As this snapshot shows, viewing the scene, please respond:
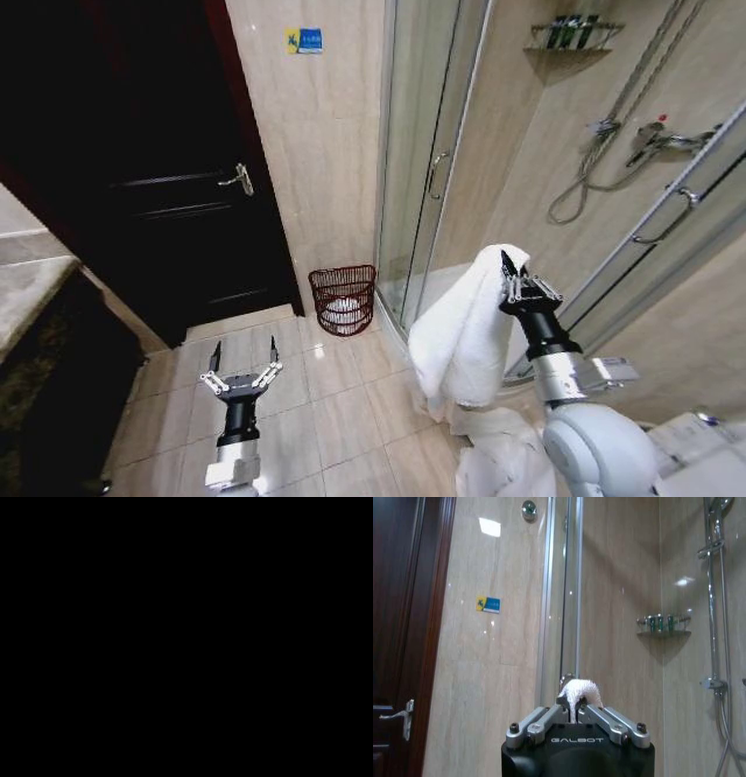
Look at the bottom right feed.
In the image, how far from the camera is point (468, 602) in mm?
1039

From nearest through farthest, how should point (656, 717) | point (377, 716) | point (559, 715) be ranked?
point (559, 715) → point (377, 716) → point (656, 717)

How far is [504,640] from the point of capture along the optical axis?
106.3cm

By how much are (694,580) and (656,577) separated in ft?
0.949

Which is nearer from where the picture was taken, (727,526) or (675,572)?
(727,526)

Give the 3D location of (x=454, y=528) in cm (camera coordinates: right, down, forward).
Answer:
(-61.0, -46.3, 106.2)

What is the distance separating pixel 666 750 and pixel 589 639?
0.735 m

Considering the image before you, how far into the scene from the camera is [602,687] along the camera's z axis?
1.196 meters

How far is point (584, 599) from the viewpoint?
4.035 ft

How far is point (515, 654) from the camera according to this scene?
42.09 inches

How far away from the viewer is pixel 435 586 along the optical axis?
0.989m

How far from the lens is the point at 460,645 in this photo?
3.283 ft

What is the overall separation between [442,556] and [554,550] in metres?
0.625

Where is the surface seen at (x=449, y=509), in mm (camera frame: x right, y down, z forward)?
(-634, -536, 1052)

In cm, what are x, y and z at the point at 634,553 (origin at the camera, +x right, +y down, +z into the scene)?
(52.8, -46.6, 140.2)

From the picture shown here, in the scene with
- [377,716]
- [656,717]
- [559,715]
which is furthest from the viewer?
[656,717]

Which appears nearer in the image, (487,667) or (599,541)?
(487,667)

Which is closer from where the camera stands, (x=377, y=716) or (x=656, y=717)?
(x=377, y=716)

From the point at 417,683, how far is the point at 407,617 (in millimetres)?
311

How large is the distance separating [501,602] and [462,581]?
225 millimetres

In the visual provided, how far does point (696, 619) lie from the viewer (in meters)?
1.146

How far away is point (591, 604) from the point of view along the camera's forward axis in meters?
1.248

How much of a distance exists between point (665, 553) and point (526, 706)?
1.295 m
